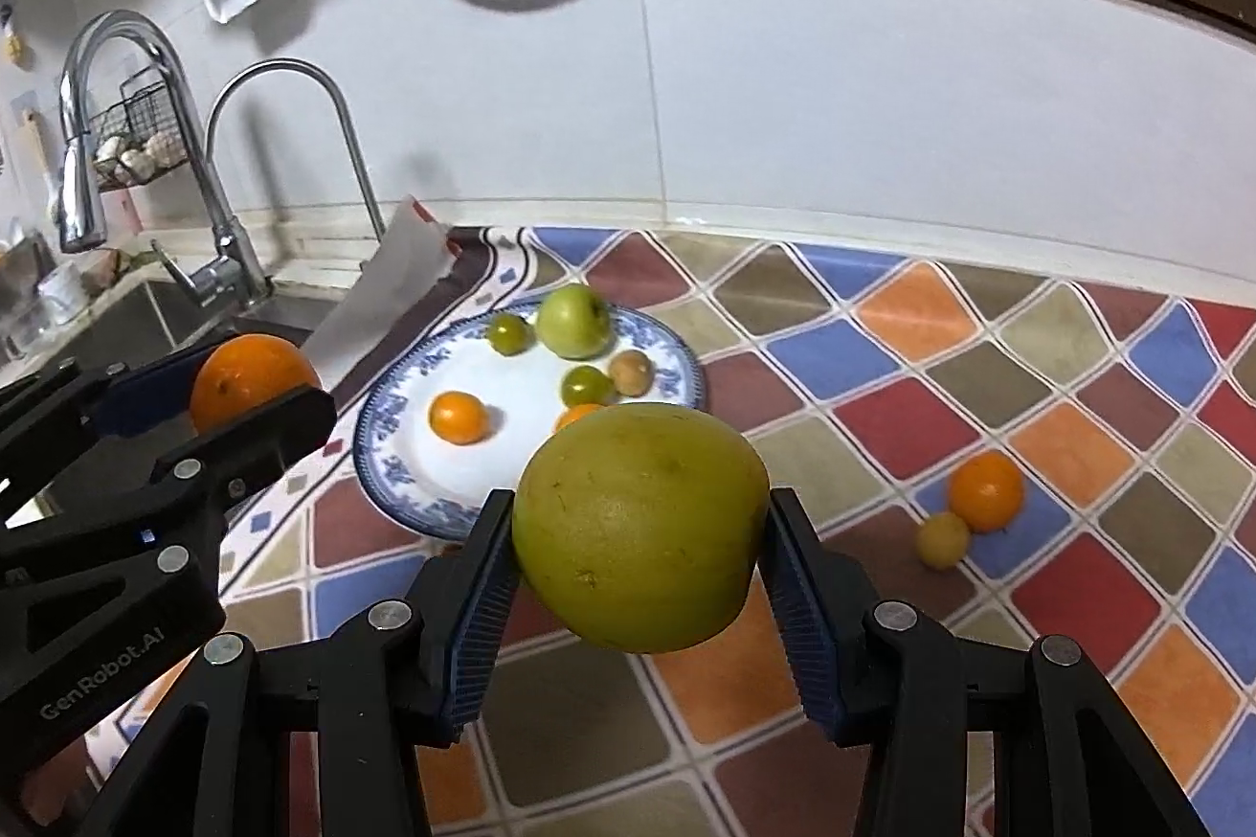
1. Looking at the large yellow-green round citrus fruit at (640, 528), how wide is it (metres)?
Approx. 0.044 m.
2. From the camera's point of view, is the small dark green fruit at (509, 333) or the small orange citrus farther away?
The small dark green fruit.
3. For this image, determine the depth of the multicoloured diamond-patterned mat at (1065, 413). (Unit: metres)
Approx. 0.300 m.
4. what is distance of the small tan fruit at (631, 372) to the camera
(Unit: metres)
Approx. 0.352 m.
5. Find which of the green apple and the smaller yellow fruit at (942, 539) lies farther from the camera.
The green apple.
